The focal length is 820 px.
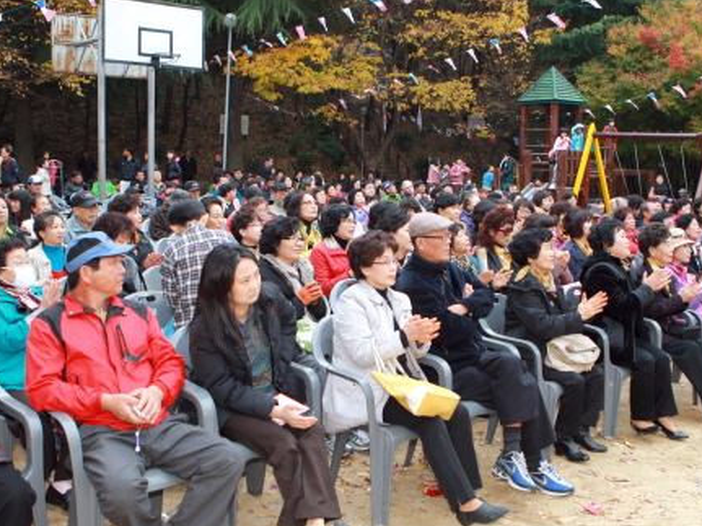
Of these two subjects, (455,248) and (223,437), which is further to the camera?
(455,248)

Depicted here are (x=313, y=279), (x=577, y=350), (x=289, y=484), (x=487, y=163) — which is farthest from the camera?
(x=487, y=163)

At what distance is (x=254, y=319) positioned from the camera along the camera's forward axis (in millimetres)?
3586

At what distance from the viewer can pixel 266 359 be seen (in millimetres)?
3577

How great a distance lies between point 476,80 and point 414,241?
69.5ft

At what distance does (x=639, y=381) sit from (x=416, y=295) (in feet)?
5.59

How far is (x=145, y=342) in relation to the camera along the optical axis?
10.9ft

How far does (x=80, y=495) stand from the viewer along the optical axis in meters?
2.95

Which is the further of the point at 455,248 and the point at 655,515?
the point at 455,248

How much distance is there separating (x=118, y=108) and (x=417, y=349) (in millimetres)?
23960

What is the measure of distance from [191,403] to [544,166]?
1541cm

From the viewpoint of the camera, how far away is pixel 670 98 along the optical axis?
19.0 m

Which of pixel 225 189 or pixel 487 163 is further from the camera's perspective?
pixel 487 163

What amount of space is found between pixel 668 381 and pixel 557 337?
39.1 inches

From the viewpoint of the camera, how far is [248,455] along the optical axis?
335 centimetres

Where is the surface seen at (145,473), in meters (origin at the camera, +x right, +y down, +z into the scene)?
(-0.76, 0.78, 3.11)

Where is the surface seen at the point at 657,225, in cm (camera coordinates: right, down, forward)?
(189, -23, 498)

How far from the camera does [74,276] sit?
3203mm

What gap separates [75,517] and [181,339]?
840mm

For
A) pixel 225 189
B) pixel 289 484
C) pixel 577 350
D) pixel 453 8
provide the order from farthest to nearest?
1. pixel 453 8
2. pixel 225 189
3. pixel 577 350
4. pixel 289 484

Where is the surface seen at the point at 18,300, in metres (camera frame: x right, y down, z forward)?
(-1.46, 0.16, 3.71)

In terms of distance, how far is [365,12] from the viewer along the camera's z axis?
2144 cm

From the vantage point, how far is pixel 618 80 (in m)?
20.0
